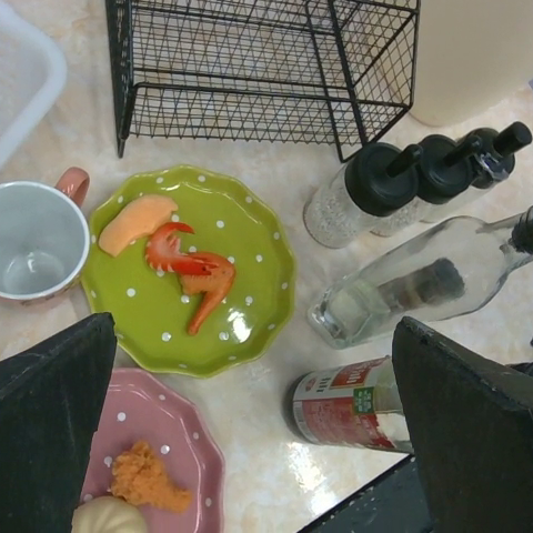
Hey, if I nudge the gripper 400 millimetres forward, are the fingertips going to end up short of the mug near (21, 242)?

no

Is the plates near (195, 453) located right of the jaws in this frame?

no

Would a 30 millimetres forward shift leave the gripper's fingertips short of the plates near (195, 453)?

yes

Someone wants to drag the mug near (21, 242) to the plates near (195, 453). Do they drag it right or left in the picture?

right

